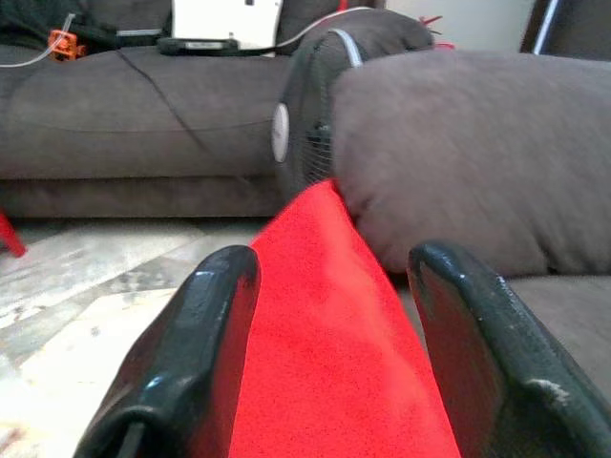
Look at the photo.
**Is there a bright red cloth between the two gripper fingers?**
Yes, a bright red cloth is visible between the fingers.

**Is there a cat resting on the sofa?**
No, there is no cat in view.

**In this image, which is closer: the pillow near (325, 334) or pixel (544, 61)?**
The pillow near (325, 334)

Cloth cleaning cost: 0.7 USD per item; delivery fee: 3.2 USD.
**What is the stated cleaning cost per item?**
0.7 USD per item.

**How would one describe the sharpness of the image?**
Somewhat soft and blurry.

